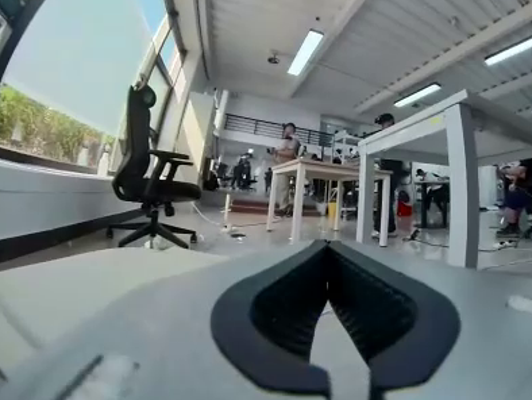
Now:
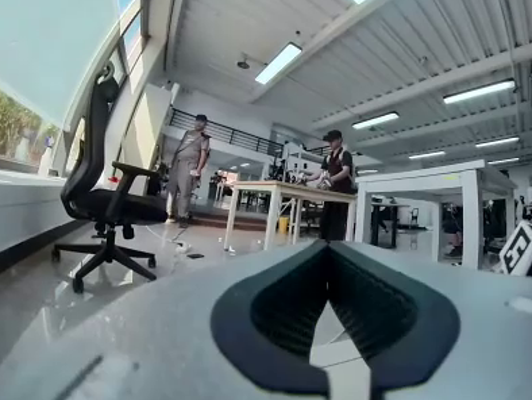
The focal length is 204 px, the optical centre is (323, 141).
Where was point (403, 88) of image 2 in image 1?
[439, 56]
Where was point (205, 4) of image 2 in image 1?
[227, 12]
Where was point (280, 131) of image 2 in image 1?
[329, 122]
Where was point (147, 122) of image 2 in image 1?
[195, 125]
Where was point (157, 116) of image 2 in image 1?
[203, 119]
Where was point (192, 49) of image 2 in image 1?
[227, 55]
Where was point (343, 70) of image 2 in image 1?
[373, 48]
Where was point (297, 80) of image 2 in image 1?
[330, 66]
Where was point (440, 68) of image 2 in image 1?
[475, 27]
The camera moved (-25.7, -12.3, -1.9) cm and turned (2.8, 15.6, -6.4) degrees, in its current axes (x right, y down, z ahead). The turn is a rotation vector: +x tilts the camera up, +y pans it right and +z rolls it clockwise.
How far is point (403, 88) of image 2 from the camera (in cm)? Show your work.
Same point in image 1: (439, 56)
Lens distortion: too large to triangulate
Estimated depth ≈ 361.0 cm
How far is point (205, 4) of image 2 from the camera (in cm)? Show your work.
Same point in image 1: (227, 12)
Lens distortion: too large to triangulate
Estimated depth ≈ 218.7 cm
